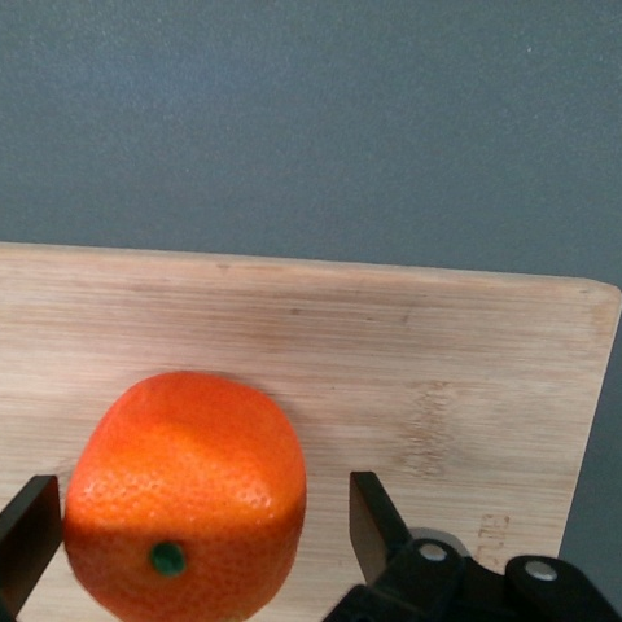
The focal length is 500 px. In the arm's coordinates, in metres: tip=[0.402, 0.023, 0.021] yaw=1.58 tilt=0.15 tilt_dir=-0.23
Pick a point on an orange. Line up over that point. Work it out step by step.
Orange: at (188, 493)
Going straight down, the gripper lands at: (206, 506)
Error right in the image: about 0.000 m
Error up in the image: about 0.029 m
Image right, in the arm's axes = (cos(yaw), sin(yaw)) = (cos(1.58), sin(1.58)) = (-0.009, 1.000)
Image up, in the arm's axes = (-sin(yaw), cos(yaw)) = (-1.000, -0.009)
Move = error right * image right + error up * image up = 0.000 * (-0.009, 1.000) + 0.029 * (-1.000, -0.009) = (-0.029, 0.000) m
Goal = tip + move = (0.402, 0.023) + (-0.029, 0.000) = (0.373, 0.023) m
Distance to move = sqrt((-0.029)^2 + 0.000^2) = 0.029 m
Already lined up (within 0.02 m)? 0.029 >= 0.02, so no
